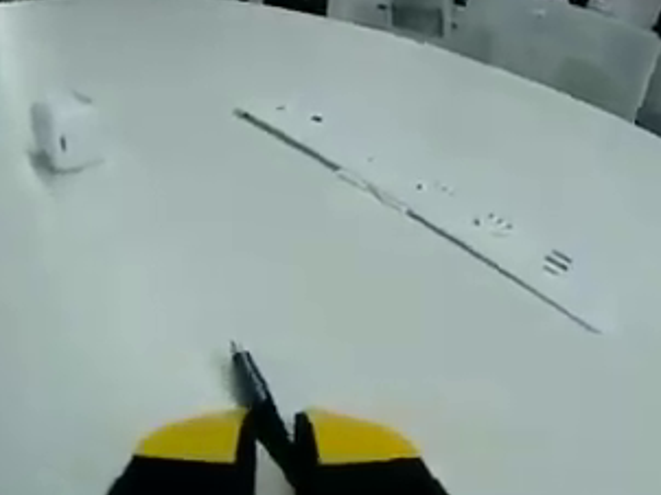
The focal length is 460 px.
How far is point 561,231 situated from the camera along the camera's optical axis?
260 millimetres

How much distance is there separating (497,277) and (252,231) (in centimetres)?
11.8

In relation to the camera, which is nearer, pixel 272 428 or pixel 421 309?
pixel 272 428

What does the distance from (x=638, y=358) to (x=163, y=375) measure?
197 millimetres

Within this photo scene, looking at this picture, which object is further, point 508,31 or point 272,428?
point 508,31

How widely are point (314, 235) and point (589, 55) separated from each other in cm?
83.3

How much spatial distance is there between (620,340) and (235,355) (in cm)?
16.9

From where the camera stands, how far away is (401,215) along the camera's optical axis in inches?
9.75

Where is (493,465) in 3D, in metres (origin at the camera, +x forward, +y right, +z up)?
(0.125, 0.052, -0.067)

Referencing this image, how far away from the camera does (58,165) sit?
22.7 cm

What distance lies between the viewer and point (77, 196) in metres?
0.215

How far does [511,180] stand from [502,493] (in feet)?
0.797

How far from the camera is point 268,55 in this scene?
1.826 feet

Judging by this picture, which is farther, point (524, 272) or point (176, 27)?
point (176, 27)

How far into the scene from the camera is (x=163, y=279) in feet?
0.571

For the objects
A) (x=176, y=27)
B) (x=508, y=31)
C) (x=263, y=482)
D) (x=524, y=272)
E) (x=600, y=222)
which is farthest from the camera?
(x=508, y=31)

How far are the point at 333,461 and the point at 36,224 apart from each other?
0.181 m

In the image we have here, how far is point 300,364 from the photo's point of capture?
0.151m

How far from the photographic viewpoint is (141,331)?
0.489 feet

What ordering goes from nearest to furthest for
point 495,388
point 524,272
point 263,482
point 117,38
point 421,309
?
point 263,482 → point 495,388 → point 421,309 → point 524,272 → point 117,38

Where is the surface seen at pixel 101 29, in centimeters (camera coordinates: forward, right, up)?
(67.1, -39.4, 38.2)

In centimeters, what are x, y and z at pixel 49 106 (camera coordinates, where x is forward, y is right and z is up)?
(22.2, -16.1, 8.1)

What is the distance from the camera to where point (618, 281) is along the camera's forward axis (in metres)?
0.222
